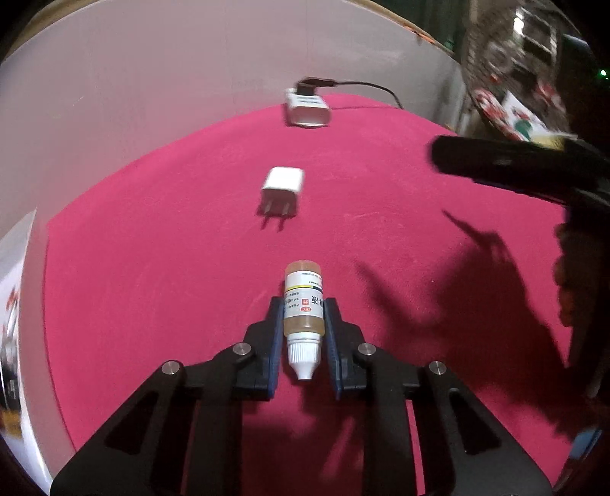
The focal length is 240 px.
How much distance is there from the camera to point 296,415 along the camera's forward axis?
9.1 centimetres

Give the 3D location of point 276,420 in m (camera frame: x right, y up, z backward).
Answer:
(-0.012, -0.080, -0.089)

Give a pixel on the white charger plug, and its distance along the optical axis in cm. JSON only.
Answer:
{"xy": [283, 187], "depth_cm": 15.6}

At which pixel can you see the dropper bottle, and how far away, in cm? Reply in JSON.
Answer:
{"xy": [304, 305], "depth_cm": 10.8}

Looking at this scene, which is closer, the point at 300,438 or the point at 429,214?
the point at 300,438

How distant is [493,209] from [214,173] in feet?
1.021

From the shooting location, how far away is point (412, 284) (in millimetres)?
141

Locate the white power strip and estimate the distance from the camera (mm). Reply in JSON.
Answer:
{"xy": [307, 109], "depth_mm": 271}

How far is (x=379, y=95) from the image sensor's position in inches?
21.86

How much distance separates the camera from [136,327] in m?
0.111

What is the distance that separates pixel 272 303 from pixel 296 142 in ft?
0.686

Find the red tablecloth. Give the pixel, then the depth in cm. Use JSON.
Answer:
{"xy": [153, 286], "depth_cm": 13.0}

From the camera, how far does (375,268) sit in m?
0.148

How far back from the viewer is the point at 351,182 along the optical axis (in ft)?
0.681

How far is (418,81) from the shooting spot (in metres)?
0.679

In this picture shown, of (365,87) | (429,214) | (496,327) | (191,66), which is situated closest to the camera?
(496,327)

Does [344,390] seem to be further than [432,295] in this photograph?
No

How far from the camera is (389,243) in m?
0.163

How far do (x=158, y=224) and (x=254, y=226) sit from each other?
8.2cm

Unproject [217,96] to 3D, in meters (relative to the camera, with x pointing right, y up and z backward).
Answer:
(-0.122, 0.224, -0.273)

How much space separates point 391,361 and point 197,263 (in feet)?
0.418
